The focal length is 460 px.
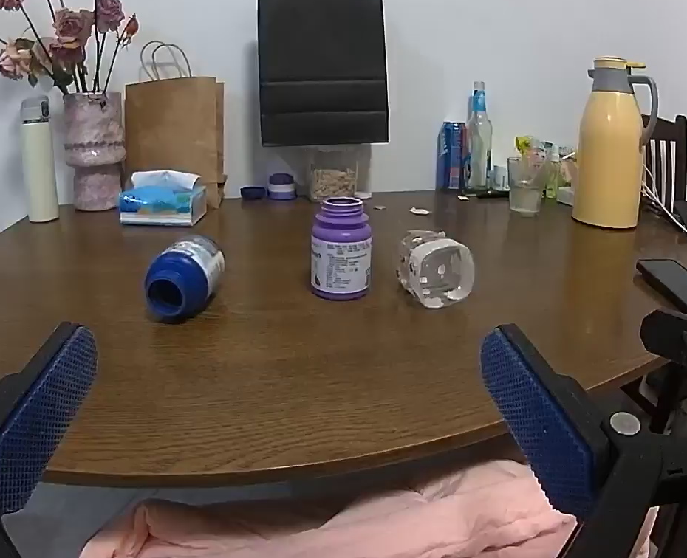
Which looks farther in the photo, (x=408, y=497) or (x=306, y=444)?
(x=408, y=497)

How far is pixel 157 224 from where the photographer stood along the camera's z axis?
707 mm

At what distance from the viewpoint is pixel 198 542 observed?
32.1 cm

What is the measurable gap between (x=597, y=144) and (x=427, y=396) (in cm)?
63.7

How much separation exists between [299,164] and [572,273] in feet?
2.092

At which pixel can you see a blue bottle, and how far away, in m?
(184, 278), 0.394 m

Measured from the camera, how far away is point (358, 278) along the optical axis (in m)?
0.469

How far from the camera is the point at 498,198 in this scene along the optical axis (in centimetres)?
98.0

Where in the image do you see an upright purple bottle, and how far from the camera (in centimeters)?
[340,250], 45.3 centimeters

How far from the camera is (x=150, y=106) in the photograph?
802mm

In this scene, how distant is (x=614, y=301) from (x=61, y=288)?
2.065 feet

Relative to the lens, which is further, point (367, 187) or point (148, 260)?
point (367, 187)

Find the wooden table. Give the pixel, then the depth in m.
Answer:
(291, 389), 0.328 m

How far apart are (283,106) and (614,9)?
1.115 meters

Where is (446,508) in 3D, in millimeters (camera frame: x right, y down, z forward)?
(74, 161, 282)

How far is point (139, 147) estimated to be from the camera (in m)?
0.822

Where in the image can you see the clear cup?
[436, 269]

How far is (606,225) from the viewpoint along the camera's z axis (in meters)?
0.733

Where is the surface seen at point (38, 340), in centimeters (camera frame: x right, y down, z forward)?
(-27.0, 6.9, 34.5)

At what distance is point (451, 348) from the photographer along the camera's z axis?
0.388 meters

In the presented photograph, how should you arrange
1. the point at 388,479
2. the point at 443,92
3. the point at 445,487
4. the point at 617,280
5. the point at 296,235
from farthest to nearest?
the point at 443,92 > the point at 296,235 > the point at 617,280 > the point at 388,479 > the point at 445,487
